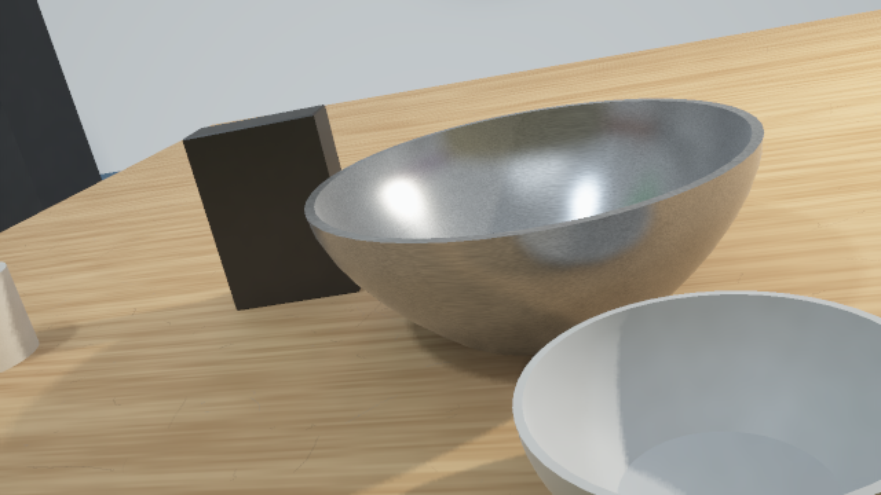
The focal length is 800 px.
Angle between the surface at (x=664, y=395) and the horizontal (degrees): 50°
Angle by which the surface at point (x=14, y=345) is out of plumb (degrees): 0°
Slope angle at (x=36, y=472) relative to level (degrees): 0°
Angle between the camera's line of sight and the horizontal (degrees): 20°
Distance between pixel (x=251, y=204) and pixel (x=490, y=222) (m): 0.125 m
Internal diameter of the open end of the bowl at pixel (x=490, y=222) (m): 0.184 m
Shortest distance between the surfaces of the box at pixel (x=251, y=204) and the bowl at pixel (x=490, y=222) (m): 0.013 m
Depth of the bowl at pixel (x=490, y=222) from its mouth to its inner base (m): 0.064 m
